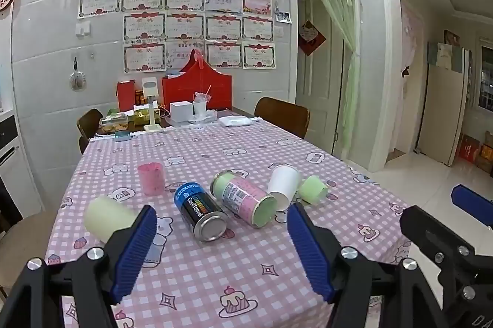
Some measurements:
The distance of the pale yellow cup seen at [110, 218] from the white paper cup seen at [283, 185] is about 33.2 cm.
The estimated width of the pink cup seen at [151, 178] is 5.9 cm.
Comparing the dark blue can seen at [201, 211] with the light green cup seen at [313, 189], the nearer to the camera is the dark blue can.
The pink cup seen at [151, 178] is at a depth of 48.6 cm.
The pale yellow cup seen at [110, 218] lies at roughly 32.1 cm from the camera.
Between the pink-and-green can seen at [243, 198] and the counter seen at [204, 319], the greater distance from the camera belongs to the pink-and-green can.
